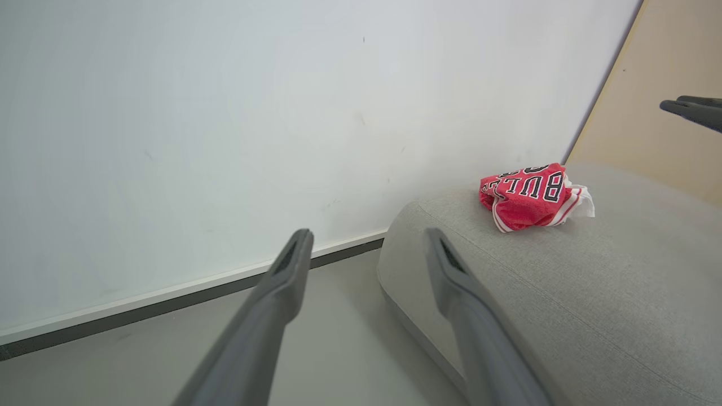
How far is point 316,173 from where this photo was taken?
2.156 feet

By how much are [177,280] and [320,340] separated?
13.56 inches

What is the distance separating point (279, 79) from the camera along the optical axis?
1.674 feet

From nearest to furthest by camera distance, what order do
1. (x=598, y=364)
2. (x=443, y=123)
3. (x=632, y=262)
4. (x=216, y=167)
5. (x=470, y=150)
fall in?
(x=598, y=364) → (x=632, y=262) → (x=216, y=167) → (x=443, y=123) → (x=470, y=150)

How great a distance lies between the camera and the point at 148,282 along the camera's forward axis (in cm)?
55.8

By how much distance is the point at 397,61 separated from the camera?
623 millimetres

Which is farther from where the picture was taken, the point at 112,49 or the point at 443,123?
the point at 443,123

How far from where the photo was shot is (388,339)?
64.4 cm

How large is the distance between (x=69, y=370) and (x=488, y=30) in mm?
1200

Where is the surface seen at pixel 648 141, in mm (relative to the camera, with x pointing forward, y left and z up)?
(1014, -1118, 295)

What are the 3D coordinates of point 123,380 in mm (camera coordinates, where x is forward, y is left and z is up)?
(477, 440, -302)

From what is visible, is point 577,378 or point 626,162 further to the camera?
point 626,162

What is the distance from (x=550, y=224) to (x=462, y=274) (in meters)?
0.472

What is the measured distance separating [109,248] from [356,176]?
0.540 meters

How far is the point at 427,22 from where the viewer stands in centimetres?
61.3

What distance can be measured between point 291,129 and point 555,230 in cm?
53.4

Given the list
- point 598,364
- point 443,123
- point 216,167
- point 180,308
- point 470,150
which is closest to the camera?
point 598,364

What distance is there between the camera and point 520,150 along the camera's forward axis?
1077 mm

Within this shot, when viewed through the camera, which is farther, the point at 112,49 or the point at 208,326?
the point at 208,326

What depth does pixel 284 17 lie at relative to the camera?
463 mm

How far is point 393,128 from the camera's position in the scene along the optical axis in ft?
2.356

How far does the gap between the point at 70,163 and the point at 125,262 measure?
0.206 meters

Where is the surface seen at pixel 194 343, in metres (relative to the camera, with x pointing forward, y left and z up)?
(0.562, 0.351, -0.266)
